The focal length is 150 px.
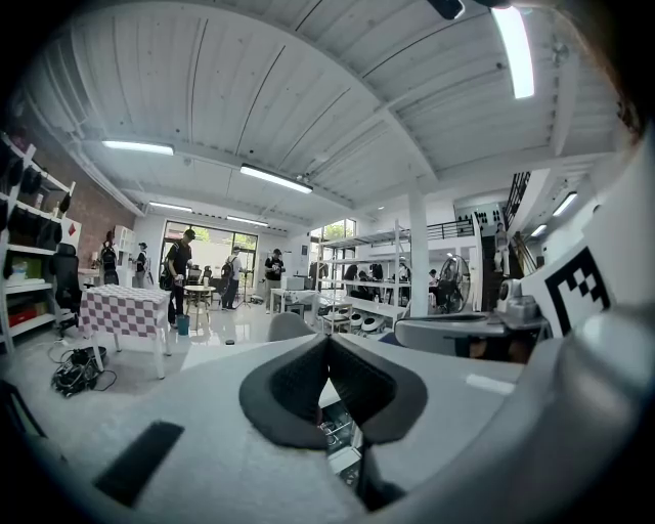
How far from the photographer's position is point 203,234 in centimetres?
388.8

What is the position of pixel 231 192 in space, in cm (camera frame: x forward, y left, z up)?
(316.8, 229.4, 152.7)

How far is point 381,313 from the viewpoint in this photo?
227.7 centimetres

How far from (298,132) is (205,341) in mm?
3382

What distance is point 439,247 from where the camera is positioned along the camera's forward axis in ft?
19.963

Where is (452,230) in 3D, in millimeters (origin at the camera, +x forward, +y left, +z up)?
(5675, -5456, 1158)

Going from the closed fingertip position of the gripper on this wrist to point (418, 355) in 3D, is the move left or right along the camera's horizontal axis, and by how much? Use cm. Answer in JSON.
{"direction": "right", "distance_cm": 3.9}

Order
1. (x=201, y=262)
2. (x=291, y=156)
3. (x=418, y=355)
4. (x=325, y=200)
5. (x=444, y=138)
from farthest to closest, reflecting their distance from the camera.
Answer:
1. (x=201, y=262)
2. (x=325, y=200)
3. (x=291, y=156)
4. (x=444, y=138)
5. (x=418, y=355)

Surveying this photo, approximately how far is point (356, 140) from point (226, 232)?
4.350 metres

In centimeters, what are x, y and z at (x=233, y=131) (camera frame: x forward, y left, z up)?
(156.7, 129.5, 172.3)

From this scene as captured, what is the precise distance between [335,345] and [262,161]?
296.1 centimetres

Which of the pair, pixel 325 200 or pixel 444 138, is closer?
pixel 444 138

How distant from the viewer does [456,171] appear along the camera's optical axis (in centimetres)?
191.4

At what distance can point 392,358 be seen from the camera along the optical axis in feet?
0.218

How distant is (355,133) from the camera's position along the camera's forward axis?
168.3cm

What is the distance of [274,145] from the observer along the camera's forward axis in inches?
76.43

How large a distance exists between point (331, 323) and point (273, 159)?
9.611 feet

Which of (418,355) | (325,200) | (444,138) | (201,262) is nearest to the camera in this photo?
(418,355)

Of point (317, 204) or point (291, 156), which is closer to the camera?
point (291, 156)

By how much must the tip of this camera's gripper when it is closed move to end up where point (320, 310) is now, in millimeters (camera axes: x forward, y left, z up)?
(3235, 180, -1146)

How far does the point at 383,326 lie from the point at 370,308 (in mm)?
434

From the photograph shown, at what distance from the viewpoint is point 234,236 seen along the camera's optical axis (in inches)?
168.80

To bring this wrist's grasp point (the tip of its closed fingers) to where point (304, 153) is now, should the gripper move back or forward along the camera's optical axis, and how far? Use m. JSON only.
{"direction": "forward", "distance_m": 2.006}

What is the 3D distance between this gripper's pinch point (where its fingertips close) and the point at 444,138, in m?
2.648

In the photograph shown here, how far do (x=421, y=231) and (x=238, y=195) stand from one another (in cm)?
403.7

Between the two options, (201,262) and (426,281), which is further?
(201,262)

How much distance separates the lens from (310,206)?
12.959ft
